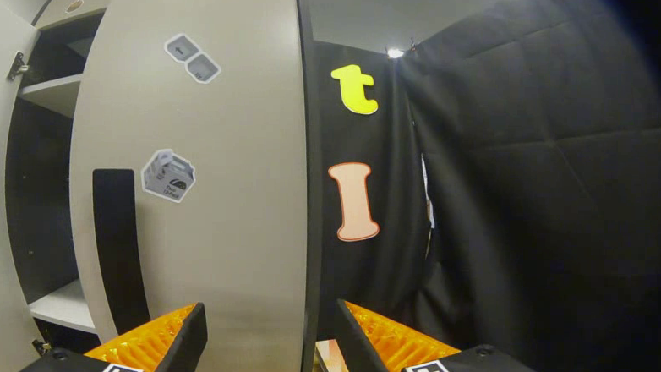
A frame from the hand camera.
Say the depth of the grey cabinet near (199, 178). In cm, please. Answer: 25.3 cm
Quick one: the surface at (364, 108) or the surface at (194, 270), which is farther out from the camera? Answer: the surface at (364, 108)
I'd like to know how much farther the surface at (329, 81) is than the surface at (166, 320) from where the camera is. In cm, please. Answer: 90.6 cm
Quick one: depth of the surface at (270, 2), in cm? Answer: 29.7 cm
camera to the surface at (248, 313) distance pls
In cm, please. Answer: 27.9 cm
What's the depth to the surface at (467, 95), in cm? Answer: 83.8 cm
